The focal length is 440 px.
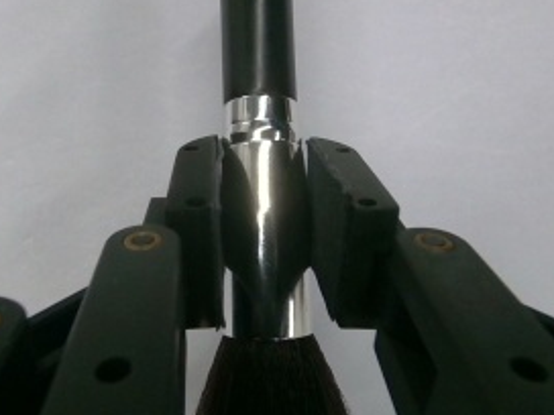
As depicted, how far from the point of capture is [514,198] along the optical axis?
0.512 feet

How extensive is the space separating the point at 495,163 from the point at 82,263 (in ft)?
0.473

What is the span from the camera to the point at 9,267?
0.464 ft

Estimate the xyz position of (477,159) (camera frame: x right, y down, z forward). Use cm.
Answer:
(6.8, -1.6, 15.7)

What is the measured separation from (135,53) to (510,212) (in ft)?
0.458

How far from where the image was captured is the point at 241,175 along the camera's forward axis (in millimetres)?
98

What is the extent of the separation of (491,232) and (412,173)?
0.033m

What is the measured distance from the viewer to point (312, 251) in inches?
3.88

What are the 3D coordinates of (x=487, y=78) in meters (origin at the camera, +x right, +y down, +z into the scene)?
(0.072, -0.045, 0.160)

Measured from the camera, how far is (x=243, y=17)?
0.102 m

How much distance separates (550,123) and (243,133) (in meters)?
0.119

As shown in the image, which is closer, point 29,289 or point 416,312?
point 416,312

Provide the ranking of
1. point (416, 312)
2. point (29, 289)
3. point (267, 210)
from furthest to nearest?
point (29, 289), point (267, 210), point (416, 312)

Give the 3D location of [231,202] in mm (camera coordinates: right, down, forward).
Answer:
(-10, -1, 98)

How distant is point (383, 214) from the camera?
0.268ft

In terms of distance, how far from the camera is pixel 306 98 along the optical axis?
0.508ft

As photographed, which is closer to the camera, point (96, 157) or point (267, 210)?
point (267, 210)

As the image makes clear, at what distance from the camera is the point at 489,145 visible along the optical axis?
15.8 cm

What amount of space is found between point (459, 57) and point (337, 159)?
0.090 meters

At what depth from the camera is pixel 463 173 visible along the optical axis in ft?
0.511

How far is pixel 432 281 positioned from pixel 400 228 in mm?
17

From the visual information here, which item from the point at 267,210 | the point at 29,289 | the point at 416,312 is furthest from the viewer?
the point at 29,289
